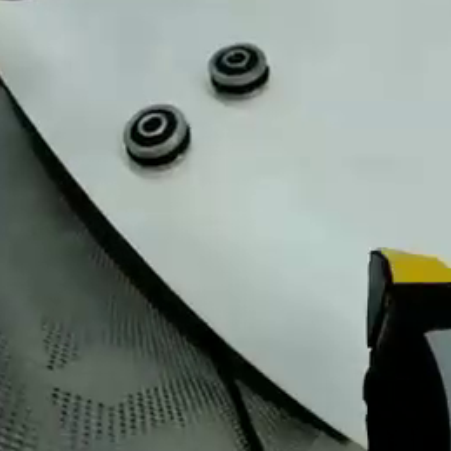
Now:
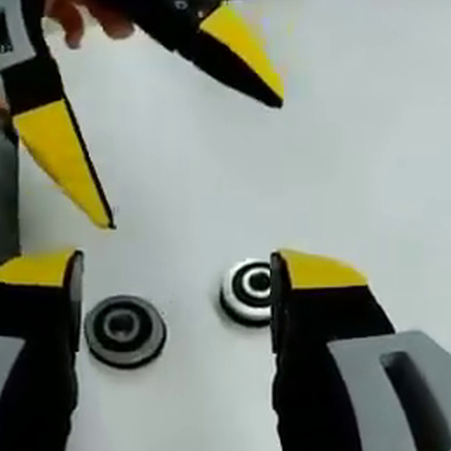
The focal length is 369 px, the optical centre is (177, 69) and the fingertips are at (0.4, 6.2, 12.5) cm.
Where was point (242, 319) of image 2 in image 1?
[234, 88]
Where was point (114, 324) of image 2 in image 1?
[146, 126]
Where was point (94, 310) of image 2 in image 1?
[127, 127]
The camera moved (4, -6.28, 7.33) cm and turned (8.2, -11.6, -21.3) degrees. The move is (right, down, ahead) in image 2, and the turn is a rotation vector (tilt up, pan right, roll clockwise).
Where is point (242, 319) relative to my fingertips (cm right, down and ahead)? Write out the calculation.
In image 1: (234, 88)
Lens distortion: too large to triangulate
Depth: about 16.1 cm
Right of the camera: about 3.5 cm
Down from the camera: about 13.3 cm
Offset = (right, down, depth) - fingertips = (3.5, 13.3, 16.1) - (0.4, 6.2, 12.5) = (3.1, 7.1, 3.6) cm
Between the fingers? no
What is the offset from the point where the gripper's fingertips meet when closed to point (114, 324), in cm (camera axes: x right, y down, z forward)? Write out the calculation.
In image 1: (146, 126)
Lens distortion: too large to triangulate
Depth: about 15.5 cm
Right of the camera: about -3.2 cm
Down from the camera: about 13.1 cm
Offset = (right, down, depth) - fingertips = (-3.2, 13.1, 15.5) - (0.4, 6.2, 12.5) = (-3.6, 6.9, 3.0) cm
Between the fingers? no
